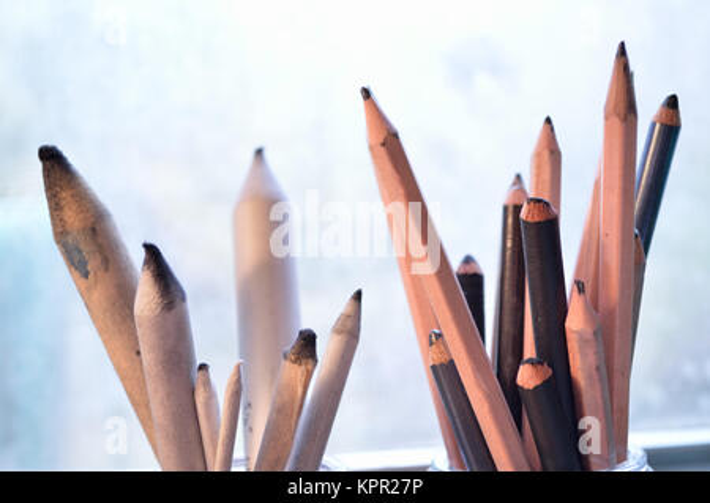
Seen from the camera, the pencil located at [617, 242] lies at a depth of 0.251 m.
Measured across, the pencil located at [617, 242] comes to 0.007 m.
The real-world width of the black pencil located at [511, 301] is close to 0.007 m.
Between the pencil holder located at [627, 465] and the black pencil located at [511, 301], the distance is 0.047 m.
